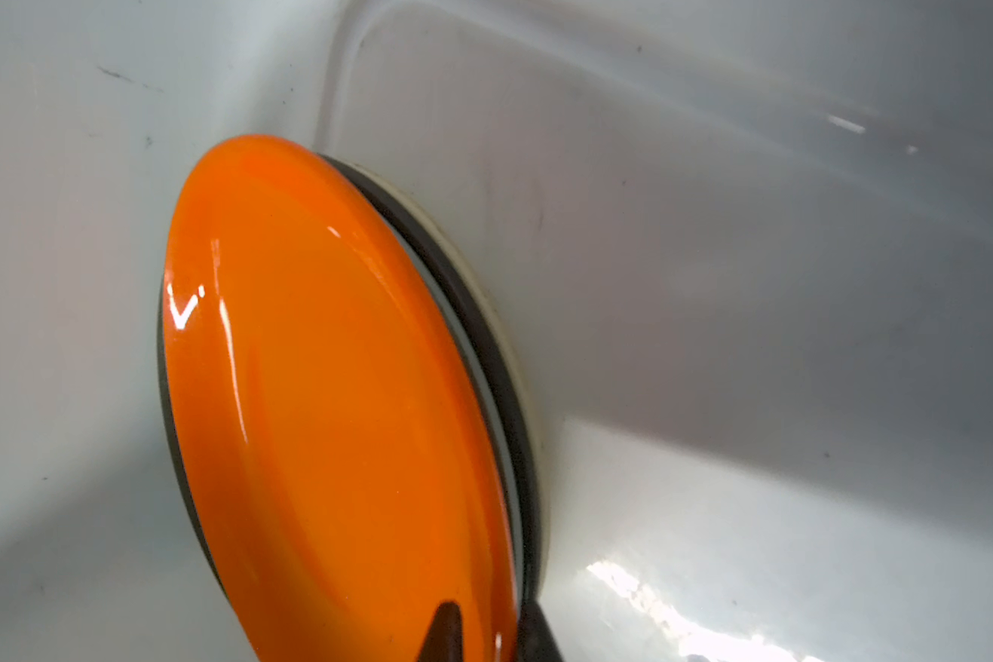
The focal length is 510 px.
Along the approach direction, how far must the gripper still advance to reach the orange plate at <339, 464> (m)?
0.047 m

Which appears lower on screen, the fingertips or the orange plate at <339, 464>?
the fingertips

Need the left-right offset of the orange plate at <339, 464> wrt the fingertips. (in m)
0.036 m left

